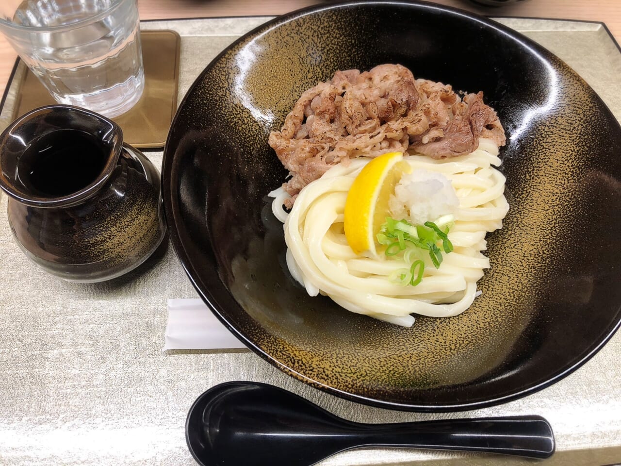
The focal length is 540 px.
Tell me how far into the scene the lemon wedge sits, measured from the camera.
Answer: 10.6 inches
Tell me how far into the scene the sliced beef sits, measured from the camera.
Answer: 12.4 inches
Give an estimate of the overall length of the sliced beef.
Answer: 5.1 inches
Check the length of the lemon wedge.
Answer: 2.1 inches
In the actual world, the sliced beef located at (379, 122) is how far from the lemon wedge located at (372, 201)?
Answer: 2.7 inches
